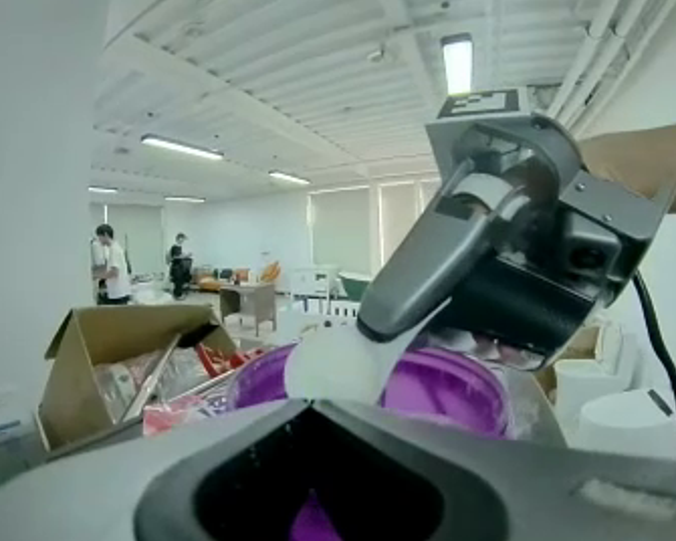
> Where along the depth axis is the white scoop near (331,364), counting from the camera? [meters] Number only.
0.14
> How distant is the white scoop near (331,364) from point (251,313)? [meters] Number only.
4.40
> Along the viewing direction, how far away is point (176,101)? [meters] Number only.
2.56
> What's the camera's distance to point (285,243)? [meters] Number only.
4.68
> is point (71,449) nearer to camera compared to point (101,120)
(yes/no)
yes
> Distance of point (176,101) relative to point (285,243)? [meters] Number only.
2.60
> Order point (467,83) and point (231,243) by distance to the camera: which is closest?
point (467,83)
